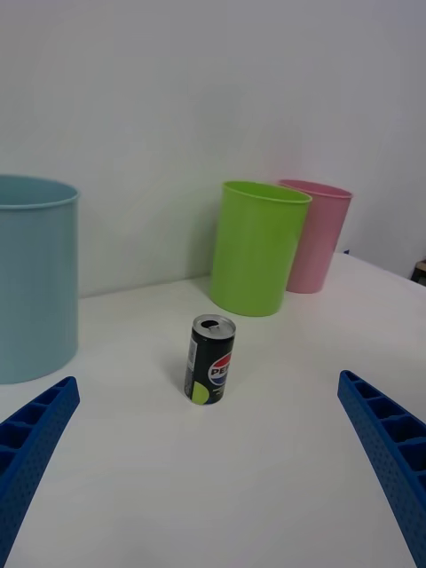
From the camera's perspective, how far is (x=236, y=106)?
643 millimetres

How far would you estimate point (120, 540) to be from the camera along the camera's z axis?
27.9 cm

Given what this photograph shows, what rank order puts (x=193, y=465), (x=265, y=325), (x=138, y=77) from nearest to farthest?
1. (x=193, y=465)
2. (x=138, y=77)
3. (x=265, y=325)

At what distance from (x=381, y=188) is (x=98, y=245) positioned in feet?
2.78

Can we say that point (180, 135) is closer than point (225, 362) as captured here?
No

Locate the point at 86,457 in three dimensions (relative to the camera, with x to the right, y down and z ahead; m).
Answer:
(-0.125, 0.172, 0.347)

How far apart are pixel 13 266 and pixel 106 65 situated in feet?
1.10

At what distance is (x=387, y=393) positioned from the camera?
0.49 meters

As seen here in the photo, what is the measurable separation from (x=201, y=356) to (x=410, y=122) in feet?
3.18

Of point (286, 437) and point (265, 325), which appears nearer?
point (286, 437)

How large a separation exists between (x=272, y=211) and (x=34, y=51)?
15.55 inches

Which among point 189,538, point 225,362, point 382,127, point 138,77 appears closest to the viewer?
point 189,538

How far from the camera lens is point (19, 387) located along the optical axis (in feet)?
1.36

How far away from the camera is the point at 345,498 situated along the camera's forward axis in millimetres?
335

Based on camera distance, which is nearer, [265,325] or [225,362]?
[225,362]

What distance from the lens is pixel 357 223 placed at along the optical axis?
1.04 meters

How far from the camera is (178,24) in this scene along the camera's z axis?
0.53 metres

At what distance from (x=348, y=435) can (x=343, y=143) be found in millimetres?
710

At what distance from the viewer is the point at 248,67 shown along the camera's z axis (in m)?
0.62

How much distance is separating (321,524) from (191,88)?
24.53 inches

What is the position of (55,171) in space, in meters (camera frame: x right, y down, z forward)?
(-0.235, -0.171, 0.521)

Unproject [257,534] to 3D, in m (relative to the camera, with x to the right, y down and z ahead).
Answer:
(0.039, 0.212, 0.294)

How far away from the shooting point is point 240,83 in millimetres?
628
